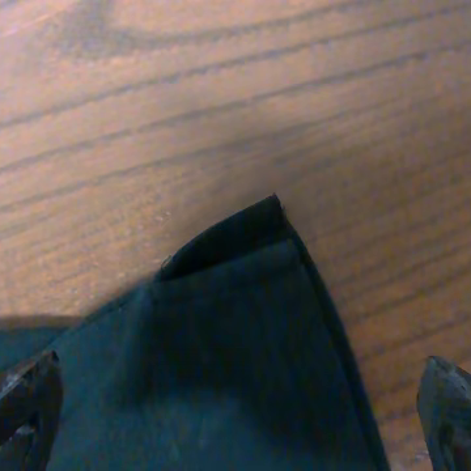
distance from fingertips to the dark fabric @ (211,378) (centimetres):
4.0
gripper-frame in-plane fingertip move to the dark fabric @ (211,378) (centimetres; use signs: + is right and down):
(-0.9, 2.5)
